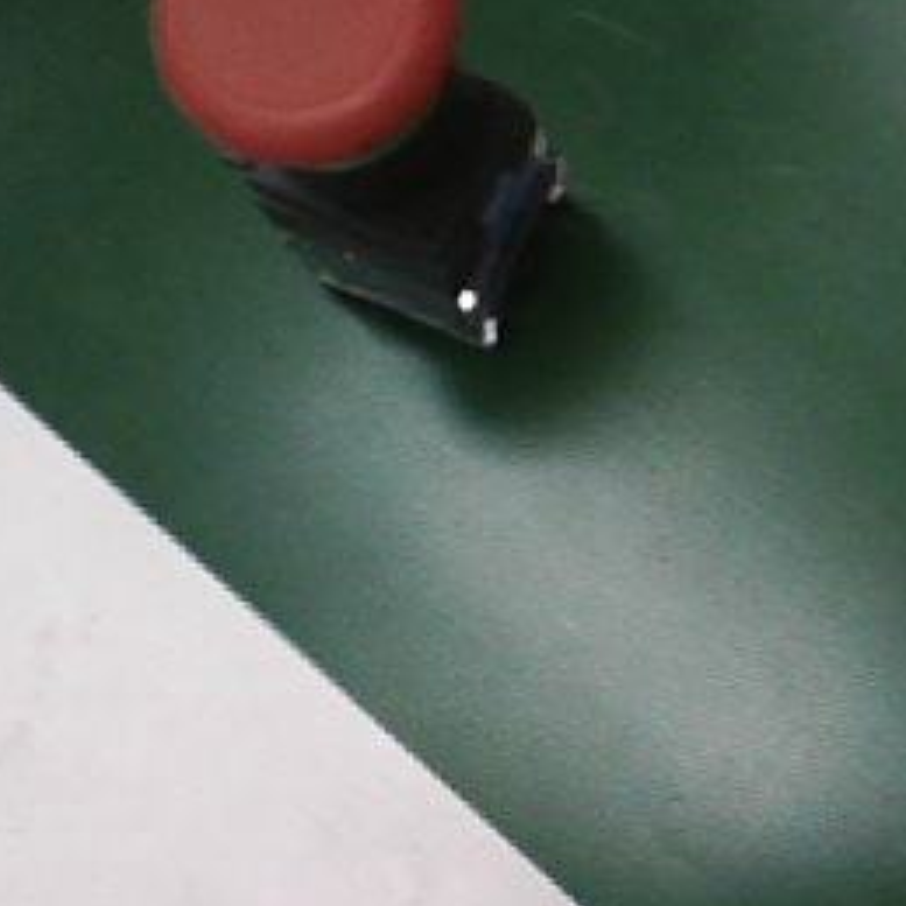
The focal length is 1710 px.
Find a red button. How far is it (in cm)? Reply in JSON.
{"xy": [302, 1], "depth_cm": 19.1}
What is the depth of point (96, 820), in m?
0.314
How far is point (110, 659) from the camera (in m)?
0.318
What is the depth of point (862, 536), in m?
0.239
